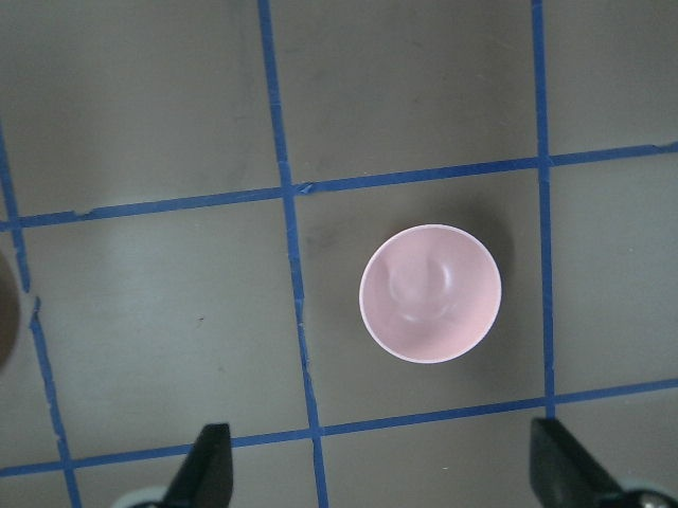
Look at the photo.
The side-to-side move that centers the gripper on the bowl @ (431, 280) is 6.9 centimetres right.
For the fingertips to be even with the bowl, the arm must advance 29.9 centimetres.
